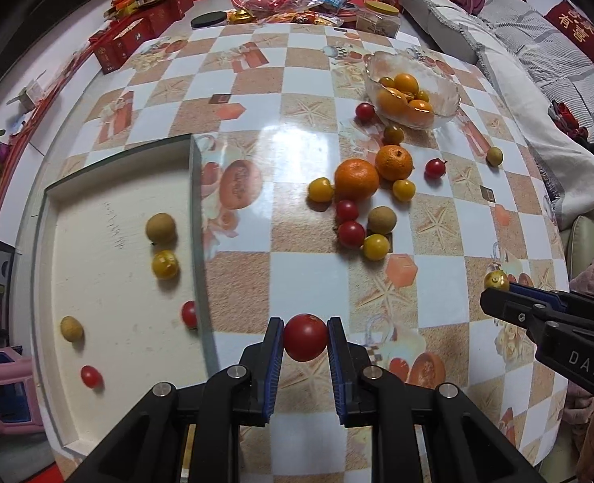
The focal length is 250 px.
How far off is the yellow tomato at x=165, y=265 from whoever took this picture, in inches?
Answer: ~6.7 in
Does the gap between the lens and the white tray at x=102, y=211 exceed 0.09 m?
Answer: yes
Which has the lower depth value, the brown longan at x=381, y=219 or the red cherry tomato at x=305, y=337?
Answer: the red cherry tomato
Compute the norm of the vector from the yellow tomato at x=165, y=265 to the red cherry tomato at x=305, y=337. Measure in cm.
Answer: ~12.7 cm
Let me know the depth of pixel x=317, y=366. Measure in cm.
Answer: ~17.4 cm
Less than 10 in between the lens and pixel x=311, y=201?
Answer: yes
